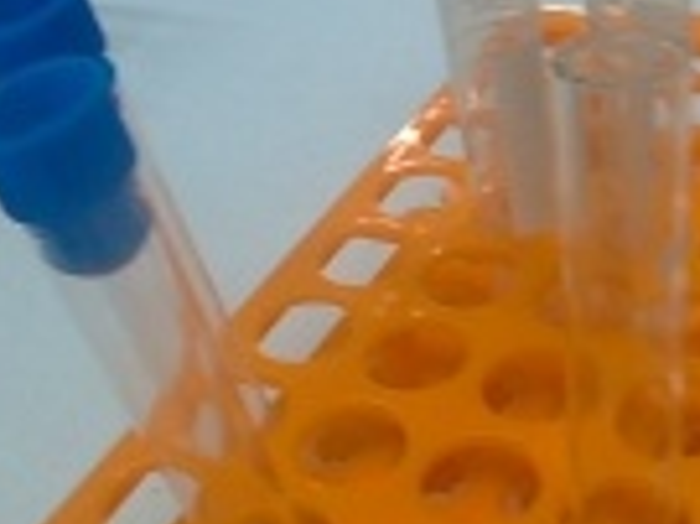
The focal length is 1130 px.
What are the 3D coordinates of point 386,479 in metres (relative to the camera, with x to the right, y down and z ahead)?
(0.006, 0.033, 0.170)

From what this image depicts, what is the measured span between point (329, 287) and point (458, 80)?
0.04 meters

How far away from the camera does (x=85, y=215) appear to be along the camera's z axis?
4.66 inches

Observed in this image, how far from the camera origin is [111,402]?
0.27 m

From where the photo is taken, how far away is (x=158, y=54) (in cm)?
43.2

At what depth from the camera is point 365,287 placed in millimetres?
209

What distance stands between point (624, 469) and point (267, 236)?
183mm

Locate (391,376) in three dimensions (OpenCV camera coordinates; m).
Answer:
(0.007, 0.020, 0.197)

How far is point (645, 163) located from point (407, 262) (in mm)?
89

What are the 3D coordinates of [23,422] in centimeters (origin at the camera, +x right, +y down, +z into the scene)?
(-8.0, 3.9, 27.3)

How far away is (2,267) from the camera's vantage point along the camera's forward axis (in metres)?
0.33

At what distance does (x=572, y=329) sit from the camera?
0.14 meters

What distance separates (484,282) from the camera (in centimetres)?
20.8

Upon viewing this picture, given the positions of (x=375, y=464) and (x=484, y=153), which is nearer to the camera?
(x=375, y=464)

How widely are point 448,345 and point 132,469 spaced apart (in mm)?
58

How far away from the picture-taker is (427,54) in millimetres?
393

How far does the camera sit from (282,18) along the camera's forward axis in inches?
17.27

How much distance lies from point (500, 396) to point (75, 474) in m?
0.12

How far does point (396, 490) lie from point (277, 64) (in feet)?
0.86
